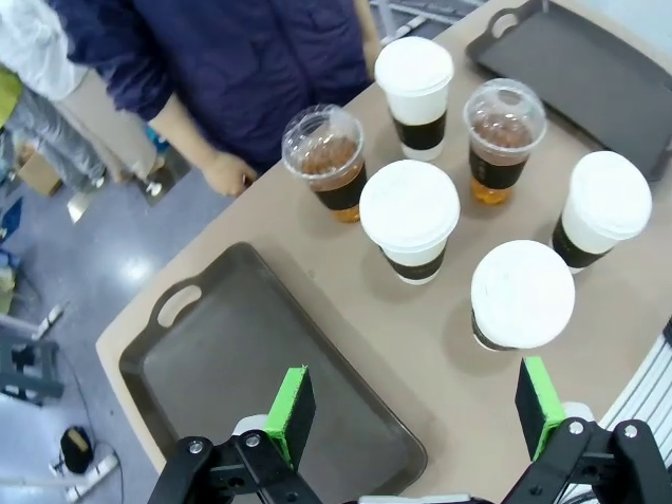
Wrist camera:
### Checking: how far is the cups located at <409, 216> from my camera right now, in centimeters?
32.9 centimeters

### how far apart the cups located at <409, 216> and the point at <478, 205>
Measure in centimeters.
20.7 centimeters

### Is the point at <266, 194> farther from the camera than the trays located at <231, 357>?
yes

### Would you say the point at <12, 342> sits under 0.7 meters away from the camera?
no

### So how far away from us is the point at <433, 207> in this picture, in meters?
0.327 meters

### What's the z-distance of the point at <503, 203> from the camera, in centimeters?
48.1 centimeters

